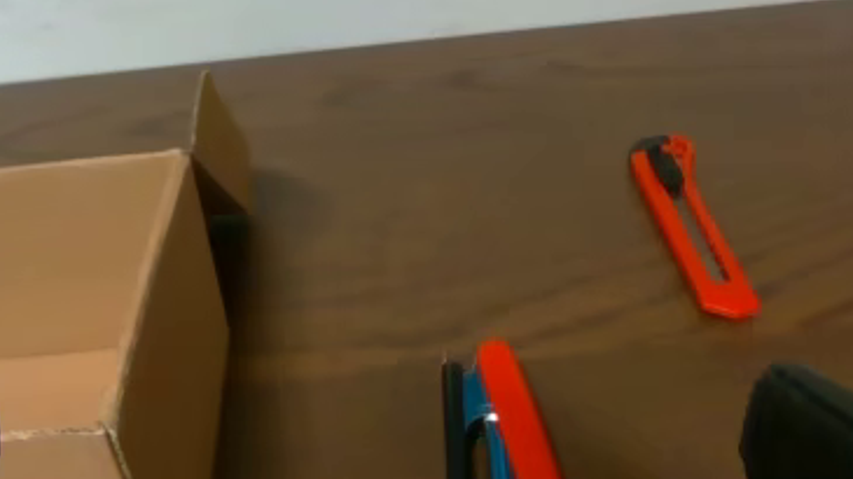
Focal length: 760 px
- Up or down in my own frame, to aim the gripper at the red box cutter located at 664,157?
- Go down.
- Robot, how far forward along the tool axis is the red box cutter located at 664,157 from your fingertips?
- 0.31 m from the fingertips.
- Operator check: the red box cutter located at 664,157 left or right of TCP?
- Right.
